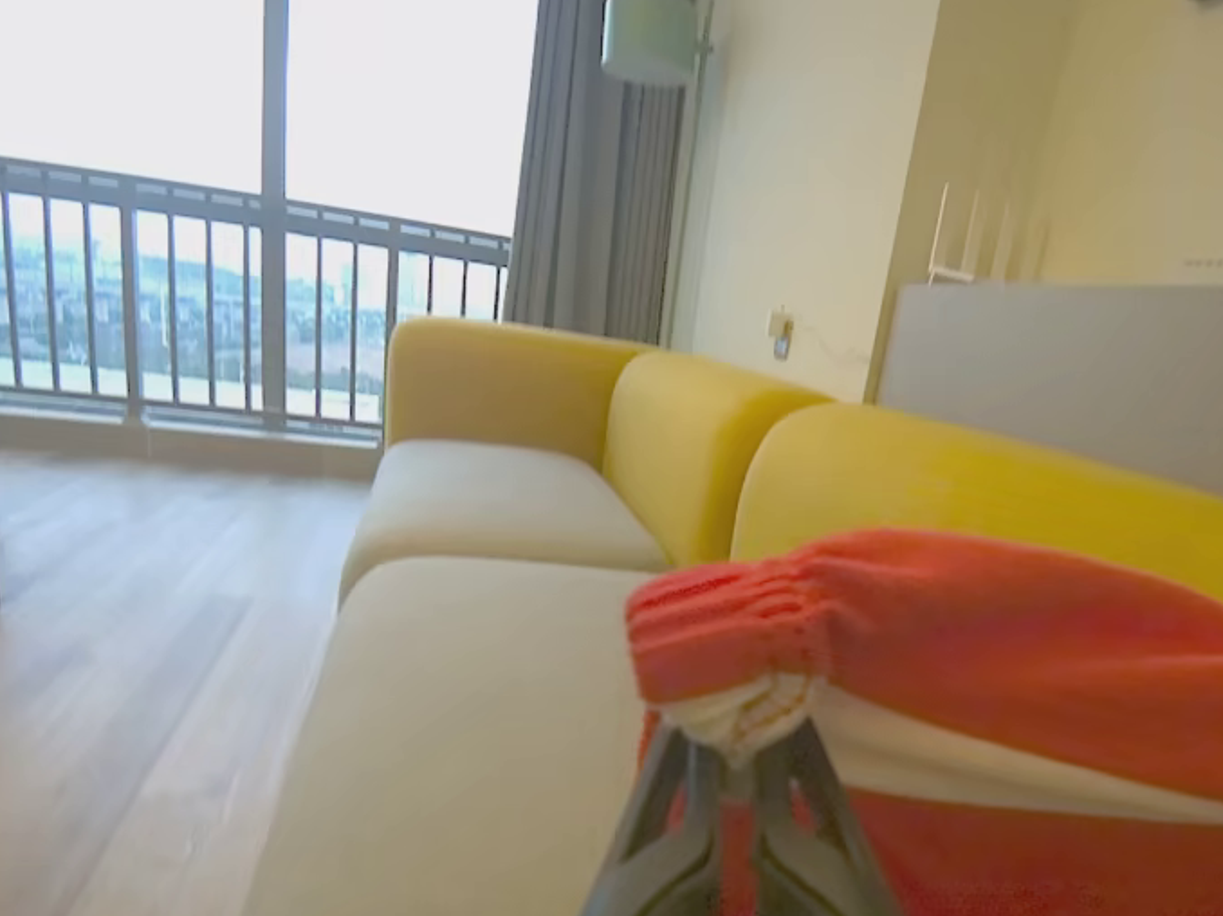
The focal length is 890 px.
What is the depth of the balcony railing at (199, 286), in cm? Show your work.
Actual size: about 69.2 cm
Opposite edges: (181, 410), (214, 189)
Size in pixels = sqrt((214 - 181)^2 + (410 - 189)^2) = 223 px
Depth = focal length * actual size / size in pixels = 890 * 69.2 / 223 = 276.2 cm
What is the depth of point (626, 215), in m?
2.896
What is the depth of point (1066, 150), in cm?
151.7
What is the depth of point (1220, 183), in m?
1.208
